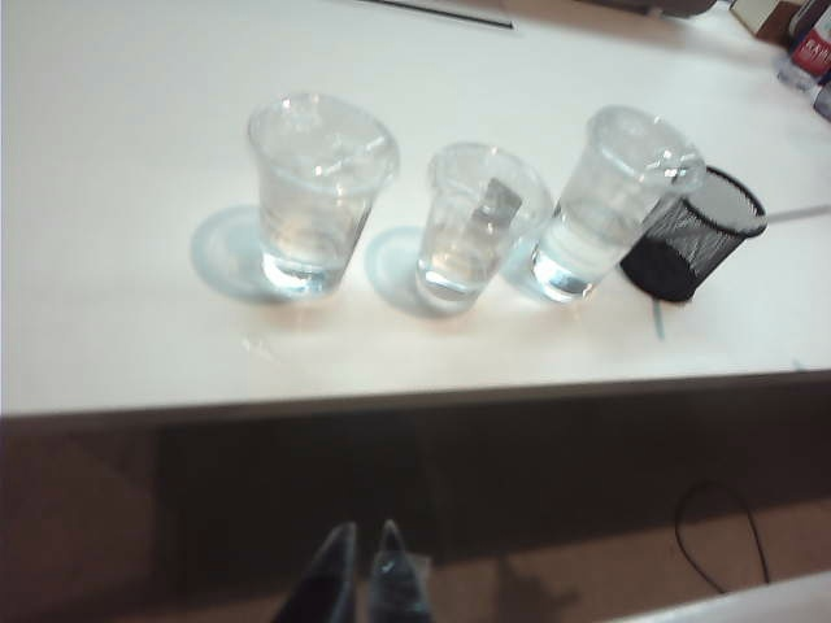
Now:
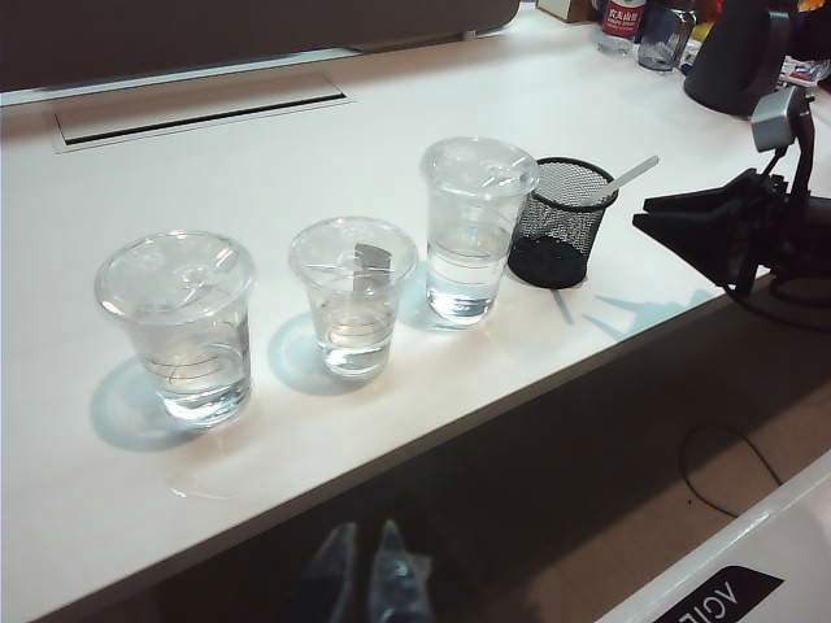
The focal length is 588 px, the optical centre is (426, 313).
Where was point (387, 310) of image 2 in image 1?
[494, 256]
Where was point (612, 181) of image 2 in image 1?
[762, 214]
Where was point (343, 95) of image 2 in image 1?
[511, 26]
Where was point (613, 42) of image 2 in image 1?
[796, 74]
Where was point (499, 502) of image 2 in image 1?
[492, 476]
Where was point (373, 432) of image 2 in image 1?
[439, 365]
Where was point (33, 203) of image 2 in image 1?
[189, 23]
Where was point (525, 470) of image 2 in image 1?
[528, 456]
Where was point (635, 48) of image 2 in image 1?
[815, 90]
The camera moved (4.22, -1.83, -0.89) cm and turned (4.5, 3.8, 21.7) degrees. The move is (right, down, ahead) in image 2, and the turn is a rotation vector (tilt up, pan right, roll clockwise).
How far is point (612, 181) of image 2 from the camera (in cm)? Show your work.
Same point in image 1: (762, 214)
Lens distortion: small
With the camera's turn undone = (762, 214) rotated by (-4.5, -3.8, -21.7) degrees = (659, 158)
Parallax in x = 659 - 612 = 47 px
Pixels from centre = 659 - 426 = 233 px
Depth = (focal length * move right - pixels from centre * move ahead) / parallax = (588 * 4.22 - 233 * (-0.89)) / 47 = (2481.36 - (-207.37)) / 47 = 2688.73 / 47 = 57.2 cm
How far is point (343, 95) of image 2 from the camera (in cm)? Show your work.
Same point in image 1: (511, 26)
Lens distortion: small
With the camera's turn undone = (511, 26) rotated by (-4.5, -3.8, -21.7) degrees = (371, 77)
Parallax in x = 371 - 343 = 28 px
Pixels from centre = 371 - 426 = -55 px
Depth = (focal length * move right - pixels from centre * move ahead) / parallax = (588 * 4.22 - (-55) * (-0.89)) / 28 = (2481.36 - 48.95) / 28 = 2432.41 / 28 = 86.9 cm
